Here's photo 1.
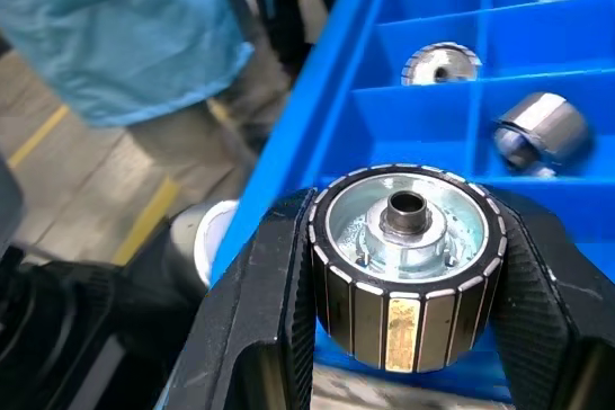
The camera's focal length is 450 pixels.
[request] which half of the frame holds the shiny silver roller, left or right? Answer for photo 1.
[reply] Right.
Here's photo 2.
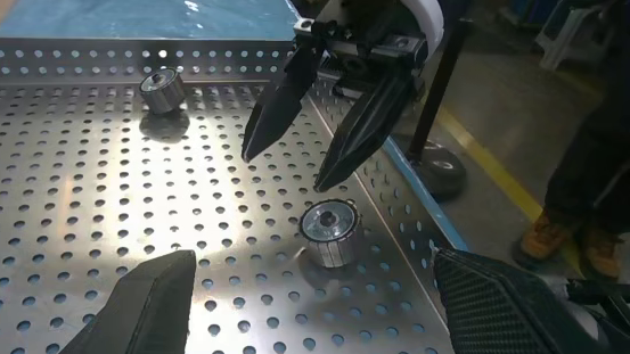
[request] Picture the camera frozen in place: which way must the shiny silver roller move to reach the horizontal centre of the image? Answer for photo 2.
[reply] Right.
